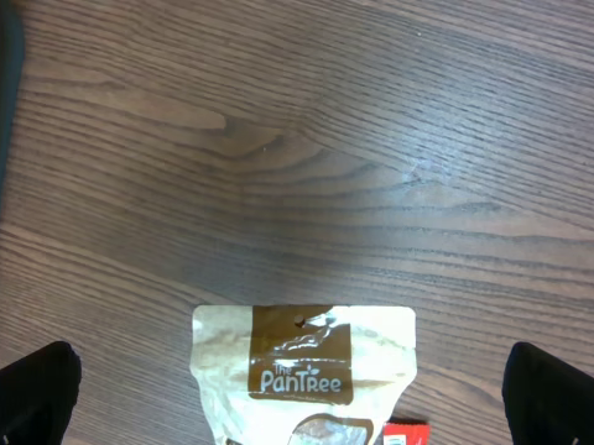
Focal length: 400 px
Roughly how far is the point at <482, 323> from the point at <569, 132> in the actual scene in inches? Reply in plain English.
Around 5.3 inches, point to point.
please estimate depth for the point at <53, 215>
[inches] Reply in plain English.
Roughly 11.3 inches from the viewpoint.
How far does the point at <482, 323> lie from the point of view of this shot in inches? Reply in plain English.
Its depth is about 11.0 inches.
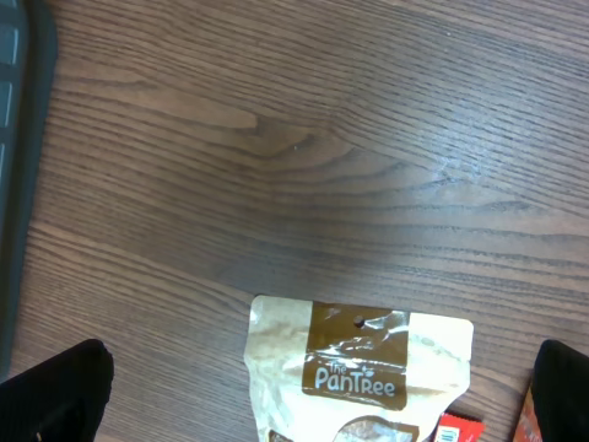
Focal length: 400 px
Roughly how far is the point at <513, 265> from the point at <480, 166> in the actual scene in inches? Reply in plain English.
Around 2.8 inches, point to point.
please estimate depth for the point at <581, 322>
[inches] Reply in plain English.
Roughly 10.3 inches from the viewpoint.
How far does the point at <274, 225> lie from the point of view of this shot in inches? Reply in plain English.
Its depth is about 11.1 inches.
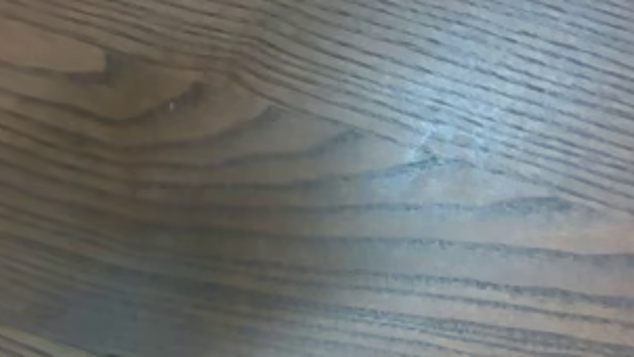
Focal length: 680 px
Roughly how far is the point at <135, 238> from the point at <227, 332> in the actual scene in inches? Reply in plain English.
Around 2.1 inches, point to point.
please estimate depth for the point at <135, 238>
[inches] Reply in plain English.
Roughly 10.6 inches from the viewpoint.
How far does the point at <164, 114> lie from the point of view of this shot in inches? Reply in plain English.
Its depth is about 10.5 inches.
